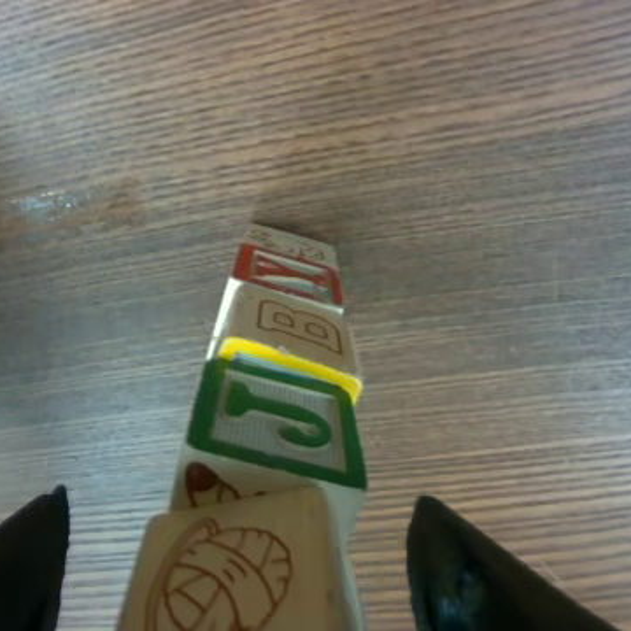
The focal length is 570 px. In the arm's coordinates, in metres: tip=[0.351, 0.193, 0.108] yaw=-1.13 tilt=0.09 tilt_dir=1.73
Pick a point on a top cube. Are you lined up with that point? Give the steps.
Top cube: pixel (244, 537)
Spot straight below the gripper: (268, 281)
Error right in the image ≈ 0.003 m
Error up in the image ≈ 0.016 m (measured parallel to the ground, though from here the point appears below the landing spot)
Image right, in the arm's axes = (cos(yaw), sin(yaw)) = (cos(-1.13), sin(-1.13)) = (0.427, -0.904)
Image up, in the arm's axes = (-sin(yaw), cos(yaw)) = (0.904, 0.427)
Move = error right × image right + error up × image up = 0.003 × (0.427, -0.904) + 0.016 × (0.904, 0.427) = (0.016, 0.004) m
New position = tip + move = (0.351, 0.193) + (0.016, 0.004) = (0.367, 0.197) m
Distance to move = √(0.016² + 0.004²) = 0.016 m
Lined up (within 0.02 m)? 0.016 < 0.02, so yes
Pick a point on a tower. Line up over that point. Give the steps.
Tower: pixel (286, 325)
Spot straight below the gripper: (268, 281)
Error right in the image ≈ 0.008 m
Error up in the image ≈ 0.019 m (measured parallel to the ground, though from here the point appears below the landing spot)
Image right, in the arm's axes = (cos(yaw), sin(yaw)) = (cos(-1.13), sin(-1.13)) = (0.427, -0.904)
Image up, in the arm's axes = (-sin(yaw), cos(yaw)) = (0.904, 0.427)
Move = error right × image right + error up × image up = 0.008 × (0.427, -0.904) + 0.019 × (0.904, 0.427) = (0.021, 0.001) m
New position = tip + move = (0.351, 0.193) + (0.021, 0.001) = (0.372, 0.194) m
Distance to move = √(0.021² + 0.001²) = 0.021 m
Already lined up (within 0.02 m)? 0.021 ≥ 0.02, so no
